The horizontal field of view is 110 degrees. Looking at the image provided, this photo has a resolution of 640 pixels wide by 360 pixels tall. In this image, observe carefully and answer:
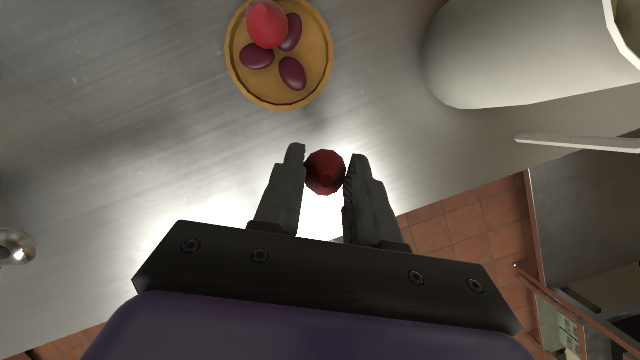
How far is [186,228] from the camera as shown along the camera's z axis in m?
0.062

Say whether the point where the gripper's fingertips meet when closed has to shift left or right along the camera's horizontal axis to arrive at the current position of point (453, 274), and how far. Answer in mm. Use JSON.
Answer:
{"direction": "right", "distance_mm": 36}

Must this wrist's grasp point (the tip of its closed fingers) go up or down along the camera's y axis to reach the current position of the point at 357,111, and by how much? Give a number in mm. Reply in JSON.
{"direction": "up", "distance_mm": 56}

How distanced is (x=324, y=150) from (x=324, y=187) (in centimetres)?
2.8

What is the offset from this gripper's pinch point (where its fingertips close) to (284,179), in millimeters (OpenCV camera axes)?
(-20, 9, -47)

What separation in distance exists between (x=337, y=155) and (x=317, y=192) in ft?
0.090

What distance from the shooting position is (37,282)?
247 millimetres

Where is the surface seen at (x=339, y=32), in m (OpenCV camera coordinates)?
(0.017, -0.130, 0.199)

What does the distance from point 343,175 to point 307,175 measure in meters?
0.022

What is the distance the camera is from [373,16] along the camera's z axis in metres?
0.197

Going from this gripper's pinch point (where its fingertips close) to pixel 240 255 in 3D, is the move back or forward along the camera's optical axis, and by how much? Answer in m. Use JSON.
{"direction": "back", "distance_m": 0.095}

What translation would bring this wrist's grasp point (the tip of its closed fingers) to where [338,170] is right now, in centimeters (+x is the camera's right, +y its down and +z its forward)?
(0.8, 0.3, -1.8)

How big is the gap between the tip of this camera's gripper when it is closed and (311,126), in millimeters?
78

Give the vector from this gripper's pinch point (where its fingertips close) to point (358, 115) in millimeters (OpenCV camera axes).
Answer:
(33, -53, 64)

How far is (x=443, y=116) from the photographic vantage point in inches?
8.67

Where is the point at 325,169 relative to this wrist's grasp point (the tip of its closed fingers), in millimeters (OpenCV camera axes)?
(0, 3, -22)

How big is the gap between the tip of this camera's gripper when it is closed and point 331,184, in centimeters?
2.6

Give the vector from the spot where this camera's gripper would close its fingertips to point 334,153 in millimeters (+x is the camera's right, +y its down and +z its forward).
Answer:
(6, -8, -8)

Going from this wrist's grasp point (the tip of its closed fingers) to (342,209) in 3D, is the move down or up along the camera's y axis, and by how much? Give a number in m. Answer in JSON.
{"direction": "down", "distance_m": 0.027}

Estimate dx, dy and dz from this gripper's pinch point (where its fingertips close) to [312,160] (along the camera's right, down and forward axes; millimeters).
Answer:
(-8, -3, -14)
